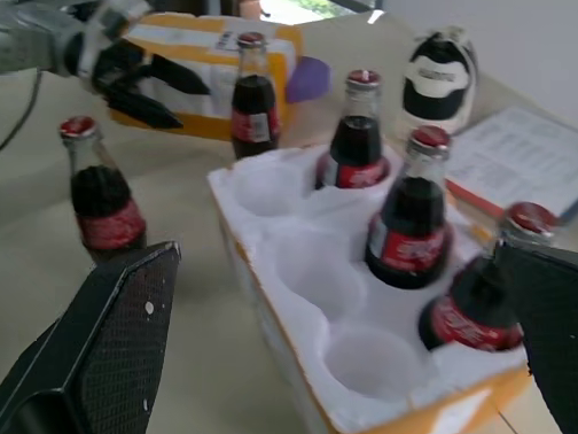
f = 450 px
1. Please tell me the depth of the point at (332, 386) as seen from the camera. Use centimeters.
25.8 cm.
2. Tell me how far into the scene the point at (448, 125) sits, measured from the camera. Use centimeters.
58.8 cm.
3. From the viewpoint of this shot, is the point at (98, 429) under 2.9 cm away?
No.
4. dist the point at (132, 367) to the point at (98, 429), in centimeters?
1.2 cm.
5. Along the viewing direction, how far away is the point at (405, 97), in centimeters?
58.5 cm.
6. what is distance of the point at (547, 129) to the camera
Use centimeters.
57.3 cm.
